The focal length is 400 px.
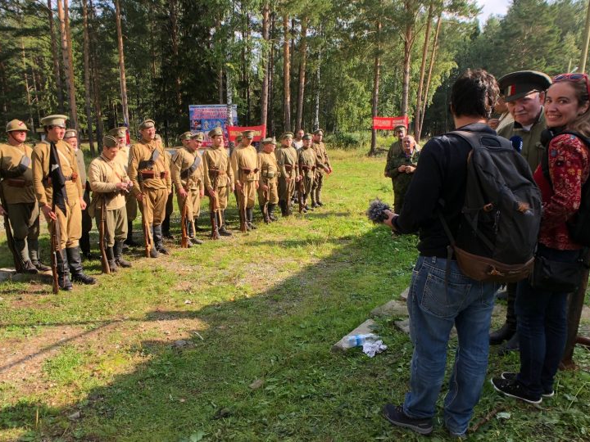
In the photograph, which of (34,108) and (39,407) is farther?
(34,108)

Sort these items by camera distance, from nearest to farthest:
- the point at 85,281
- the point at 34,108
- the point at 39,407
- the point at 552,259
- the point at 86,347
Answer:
the point at 552,259 → the point at 39,407 → the point at 86,347 → the point at 85,281 → the point at 34,108

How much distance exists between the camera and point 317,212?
34.7 ft

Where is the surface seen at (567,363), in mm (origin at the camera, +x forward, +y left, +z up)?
(3019, -1900, -999)

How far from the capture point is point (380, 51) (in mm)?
21687

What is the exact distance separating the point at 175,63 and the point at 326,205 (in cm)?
1987

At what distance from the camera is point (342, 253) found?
7.35 m

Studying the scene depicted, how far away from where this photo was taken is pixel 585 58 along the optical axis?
12503 millimetres

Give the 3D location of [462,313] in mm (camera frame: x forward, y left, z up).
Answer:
(2325, -918, -510)

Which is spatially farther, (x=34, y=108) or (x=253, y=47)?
(x=34, y=108)

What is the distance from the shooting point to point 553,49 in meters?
40.5

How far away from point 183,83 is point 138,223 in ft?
65.9

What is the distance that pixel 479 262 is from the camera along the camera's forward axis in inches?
80.4

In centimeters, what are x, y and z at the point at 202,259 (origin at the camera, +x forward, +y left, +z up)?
(694, 162, -66)

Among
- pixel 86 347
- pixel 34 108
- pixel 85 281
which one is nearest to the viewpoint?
pixel 86 347

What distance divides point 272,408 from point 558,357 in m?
1.86

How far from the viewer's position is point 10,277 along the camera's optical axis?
571 centimetres

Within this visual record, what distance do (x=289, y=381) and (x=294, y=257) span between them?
3.91 metres

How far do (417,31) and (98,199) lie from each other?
1989 centimetres

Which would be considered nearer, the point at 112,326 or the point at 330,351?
the point at 330,351

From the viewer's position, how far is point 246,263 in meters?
6.78

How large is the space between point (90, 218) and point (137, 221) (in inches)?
107

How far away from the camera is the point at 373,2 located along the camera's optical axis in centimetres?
1980
